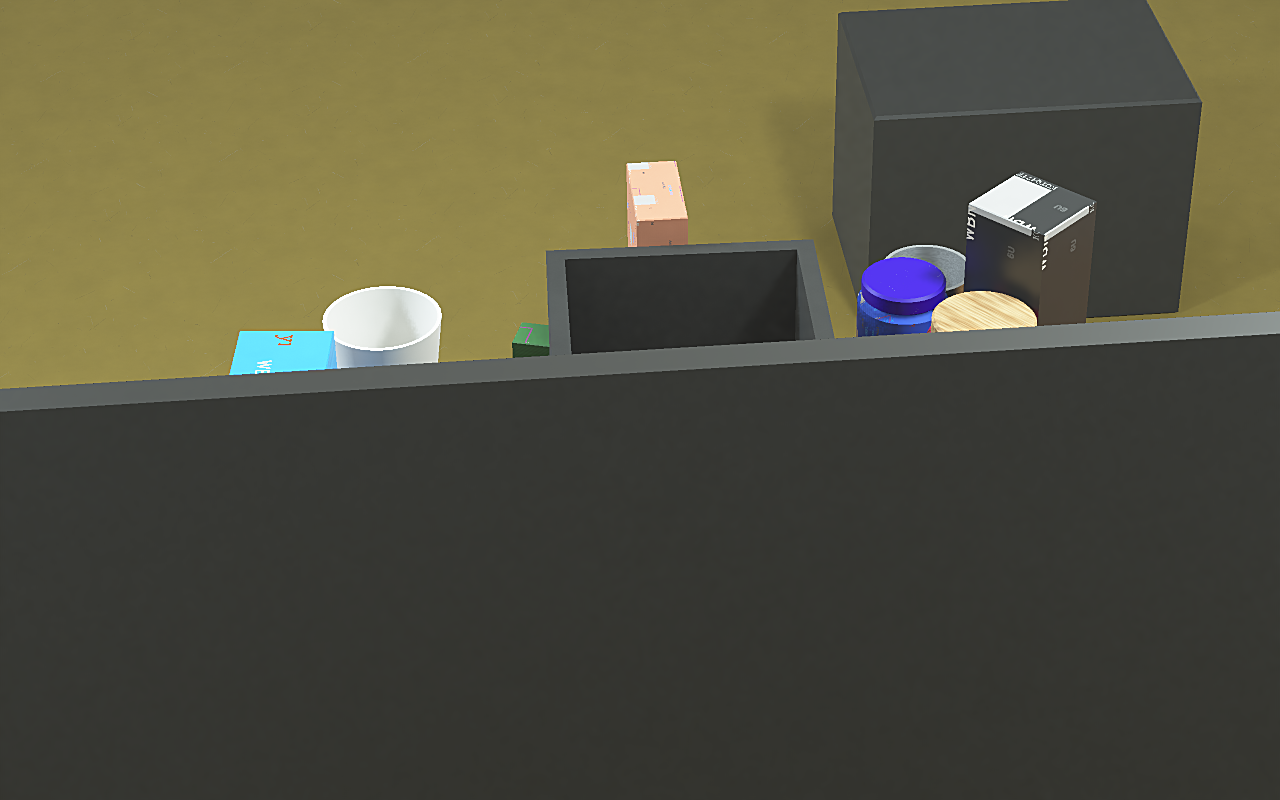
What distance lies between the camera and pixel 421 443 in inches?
53.87

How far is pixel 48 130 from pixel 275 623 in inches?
114.94

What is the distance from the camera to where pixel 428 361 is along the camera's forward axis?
208.0 centimetres

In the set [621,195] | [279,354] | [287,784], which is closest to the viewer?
[287,784]

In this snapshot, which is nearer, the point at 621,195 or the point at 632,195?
the point at 632,195

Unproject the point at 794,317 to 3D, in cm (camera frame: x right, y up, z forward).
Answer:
(11.7, 6.2, 208.3)

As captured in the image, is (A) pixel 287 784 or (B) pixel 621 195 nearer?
(A) pixel 287 784

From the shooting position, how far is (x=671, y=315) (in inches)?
81.70

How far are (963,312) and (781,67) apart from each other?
7.717 ft

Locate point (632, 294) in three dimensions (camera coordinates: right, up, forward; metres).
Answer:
(-0.006, 0.079, 2.063)

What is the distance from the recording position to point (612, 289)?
6.756 feet

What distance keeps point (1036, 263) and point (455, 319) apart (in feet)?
5.903

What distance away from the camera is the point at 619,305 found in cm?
206.8

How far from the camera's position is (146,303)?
3.793m

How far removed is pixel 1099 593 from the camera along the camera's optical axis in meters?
1.462

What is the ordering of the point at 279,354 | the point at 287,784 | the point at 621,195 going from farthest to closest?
the point at 621,195, the point at 279,354, the point at 287,784

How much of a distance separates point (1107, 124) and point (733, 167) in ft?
2.299

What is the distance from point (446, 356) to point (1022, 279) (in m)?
1.712

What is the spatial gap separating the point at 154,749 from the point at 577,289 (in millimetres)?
685

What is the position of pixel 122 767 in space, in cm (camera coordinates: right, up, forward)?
(-27.6, -19.6, 146.9)

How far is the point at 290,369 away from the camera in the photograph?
194.1 centimetres

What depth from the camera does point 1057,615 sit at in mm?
1468
